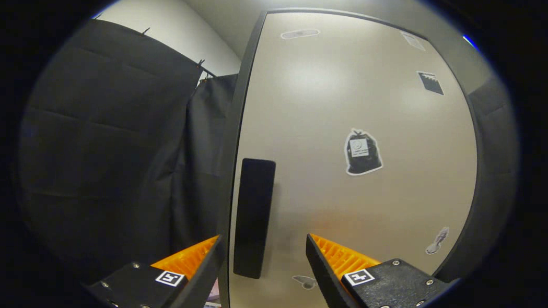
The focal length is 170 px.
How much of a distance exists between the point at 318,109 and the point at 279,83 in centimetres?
6.1

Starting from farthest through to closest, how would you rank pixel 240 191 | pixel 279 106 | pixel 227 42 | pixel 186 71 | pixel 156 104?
1. pixel 227 42
2. pixel 186 71
3. pixel 156 104
4. pixel 279 106
5. pixel 240 191

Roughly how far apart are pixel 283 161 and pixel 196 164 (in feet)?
2.67

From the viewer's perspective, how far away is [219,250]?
11.3 cm

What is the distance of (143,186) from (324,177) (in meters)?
0.92

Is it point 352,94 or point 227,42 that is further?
point 227,42

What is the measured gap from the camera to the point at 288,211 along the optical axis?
164 mm

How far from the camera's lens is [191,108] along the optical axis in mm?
932

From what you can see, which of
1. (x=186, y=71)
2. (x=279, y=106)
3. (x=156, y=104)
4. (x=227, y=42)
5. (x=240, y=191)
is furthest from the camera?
(x=227, y=42)

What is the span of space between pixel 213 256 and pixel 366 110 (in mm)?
216

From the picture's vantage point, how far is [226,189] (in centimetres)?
16.9

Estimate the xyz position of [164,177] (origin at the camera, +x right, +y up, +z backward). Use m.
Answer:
(-0.629, -0.145, -0.794)

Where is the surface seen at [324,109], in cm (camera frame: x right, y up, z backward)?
(5.5, 5.6, -17.1)

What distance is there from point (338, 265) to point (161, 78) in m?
1.12

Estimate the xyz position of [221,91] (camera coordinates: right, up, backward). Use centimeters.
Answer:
(-35.5, 50.2, -103.8)

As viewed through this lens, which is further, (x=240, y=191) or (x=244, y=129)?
(x=244, y=129)

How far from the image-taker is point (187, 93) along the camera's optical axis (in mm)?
952

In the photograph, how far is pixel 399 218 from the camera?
13.2 centimetres

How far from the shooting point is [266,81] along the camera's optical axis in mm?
193

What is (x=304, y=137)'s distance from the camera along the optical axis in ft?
0.56

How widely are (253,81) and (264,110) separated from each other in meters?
0.05

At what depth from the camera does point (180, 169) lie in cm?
86.2

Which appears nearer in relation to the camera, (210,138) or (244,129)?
(244,129)
